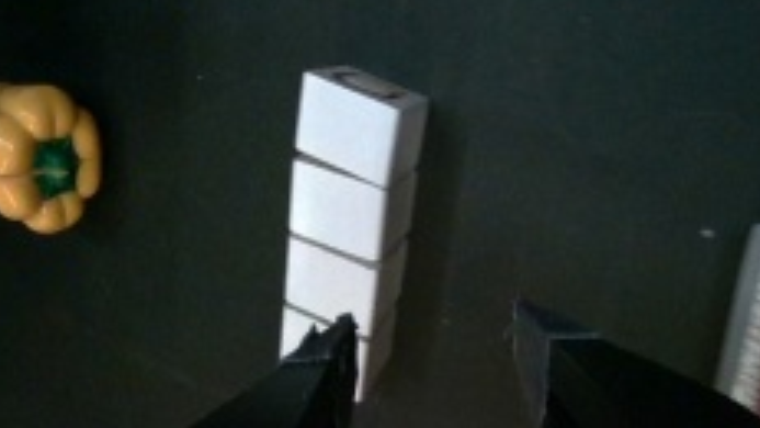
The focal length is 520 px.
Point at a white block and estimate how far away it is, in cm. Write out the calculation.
Location: (363, 126)
Opposite edges: (301, 101), (420, 149)
Apparent size = √((420 - 301)² + (149 - 101)²) = 128 px
Real size ≈ 4.6 cm
Depth = focal length × real size / apparent size = 520 × 4.6 / 128 = 18.7 cm
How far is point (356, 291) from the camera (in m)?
0.189
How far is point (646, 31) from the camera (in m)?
0.171
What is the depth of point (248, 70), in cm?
22.3
